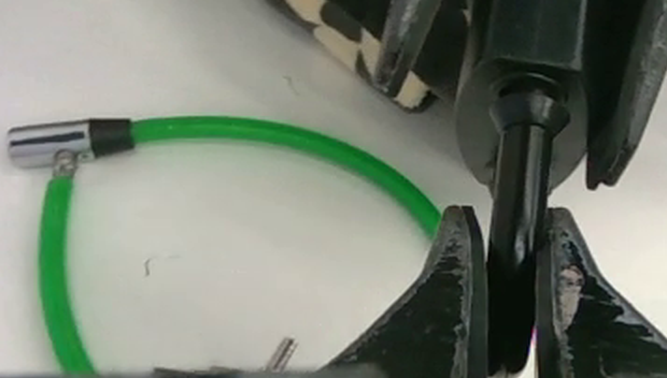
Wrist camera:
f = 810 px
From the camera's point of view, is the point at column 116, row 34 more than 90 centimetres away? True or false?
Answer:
false
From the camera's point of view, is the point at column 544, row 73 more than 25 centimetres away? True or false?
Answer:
false
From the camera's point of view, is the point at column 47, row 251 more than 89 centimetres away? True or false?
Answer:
false
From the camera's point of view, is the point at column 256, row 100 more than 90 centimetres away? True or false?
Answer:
false
